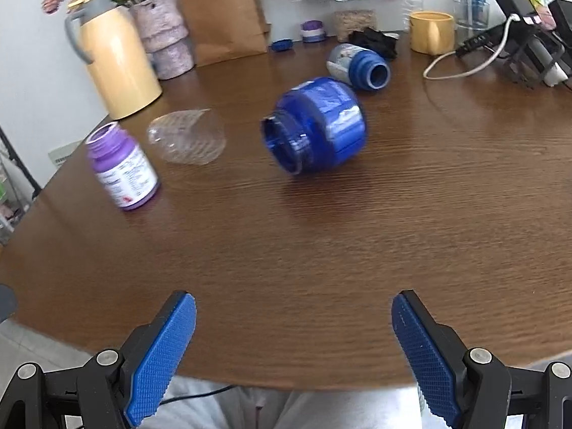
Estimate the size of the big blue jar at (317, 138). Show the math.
Physical span ≈ 8.3 cm
Opposite edges: (296, 86), (330, 169)
Apparent span = √((330 - 296)² + (169 - 86)²) = 90 px
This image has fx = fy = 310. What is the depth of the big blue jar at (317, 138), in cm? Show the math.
Distance = focal length · physical span / apparent span = 310 · 8.3 / 90 = 28.6 cm
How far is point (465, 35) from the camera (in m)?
0.532
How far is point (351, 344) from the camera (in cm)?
19.1
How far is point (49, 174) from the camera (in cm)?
119.6
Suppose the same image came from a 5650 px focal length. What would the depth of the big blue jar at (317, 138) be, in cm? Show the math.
Distance = focal length · physical span / apparent span = 5650 · 8.3 / 90 = 521.1 cm
